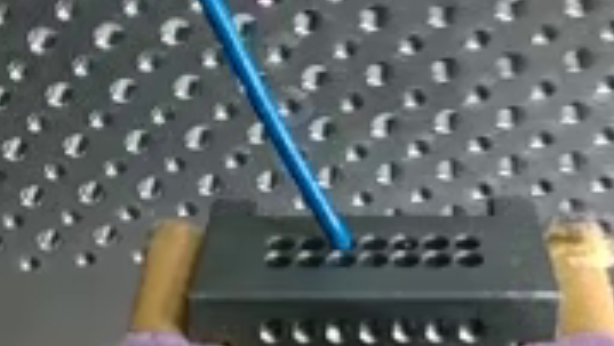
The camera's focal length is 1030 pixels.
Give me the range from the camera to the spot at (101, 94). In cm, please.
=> 32.2
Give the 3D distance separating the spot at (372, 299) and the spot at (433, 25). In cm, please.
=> 20.0
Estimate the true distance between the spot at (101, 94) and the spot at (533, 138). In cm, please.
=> 13.6
